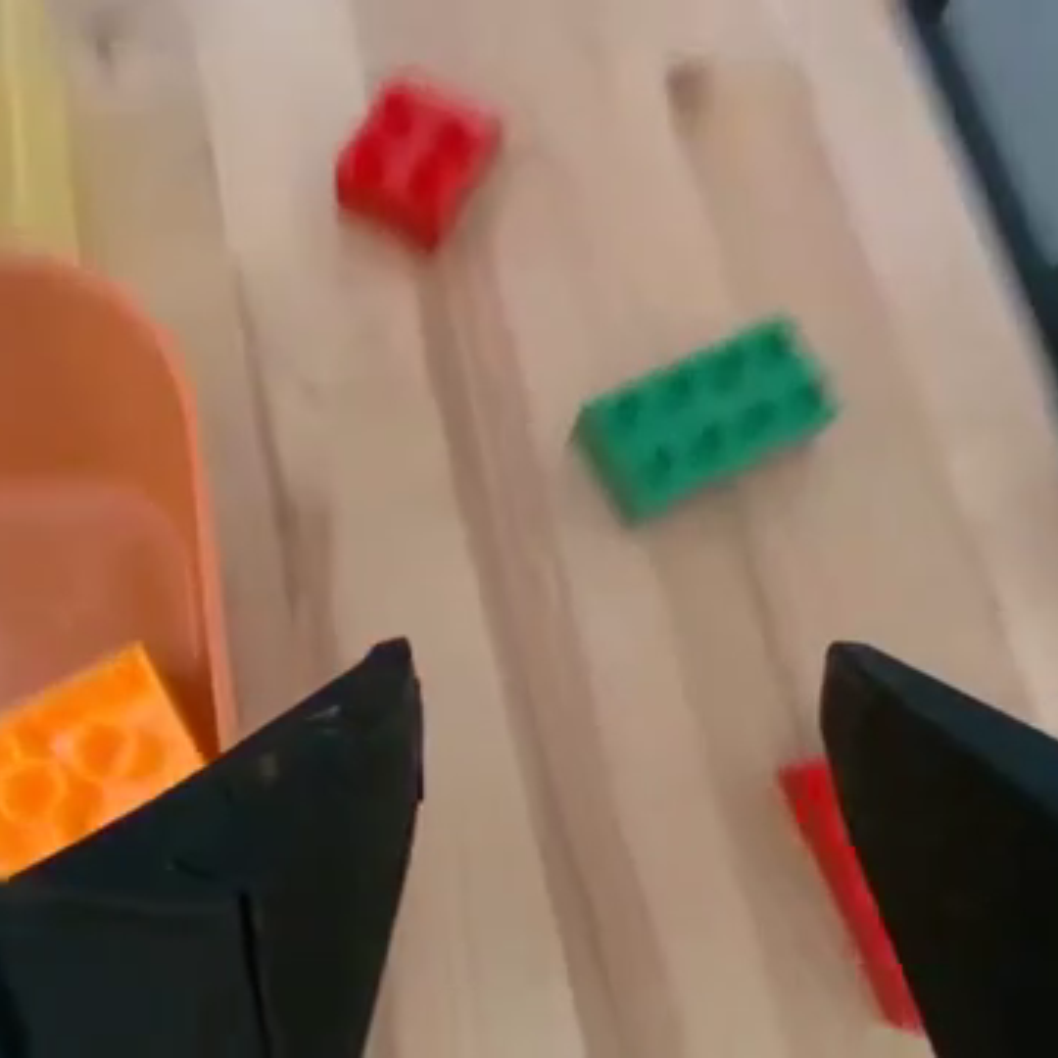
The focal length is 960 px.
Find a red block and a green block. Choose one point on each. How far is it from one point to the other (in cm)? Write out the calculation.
Red block: at (412, 166), depth ≈ 25.1 cm
Green block: at (733, 407), depth ≈ 24.3 cm
Gap across the image ≈ 10.5 cm
Depth gap = 25.1 − 24.3 = 0.8 cm
Total distance = √(gap across the image² + depth gap²) = √(10.5² + 0.8²) = 10.5 cm
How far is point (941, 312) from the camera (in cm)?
28.4
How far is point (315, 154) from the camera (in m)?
0.27
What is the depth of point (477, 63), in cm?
28.3
